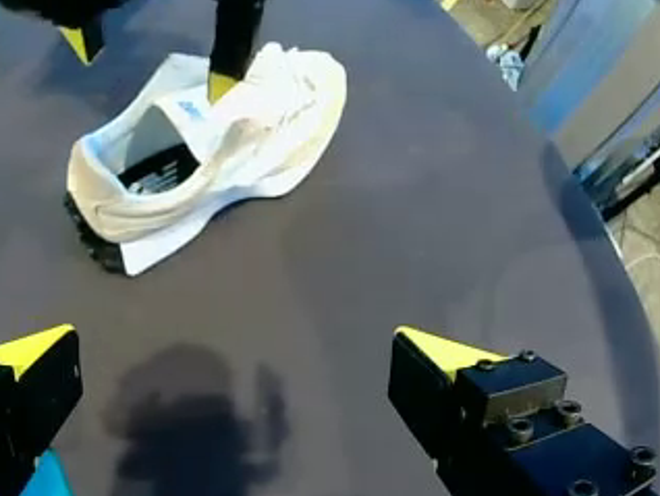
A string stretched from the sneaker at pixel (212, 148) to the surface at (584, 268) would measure 44.1 cm.
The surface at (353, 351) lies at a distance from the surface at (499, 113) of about 36.0 cm.
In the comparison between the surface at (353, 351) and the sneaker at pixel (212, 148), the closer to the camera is the sneaker at pixel (212, 148).
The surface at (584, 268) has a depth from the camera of 46.7 cm.
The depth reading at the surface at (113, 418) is 29.3 cm.
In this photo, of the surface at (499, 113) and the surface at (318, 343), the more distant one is the surface at (499, 113).
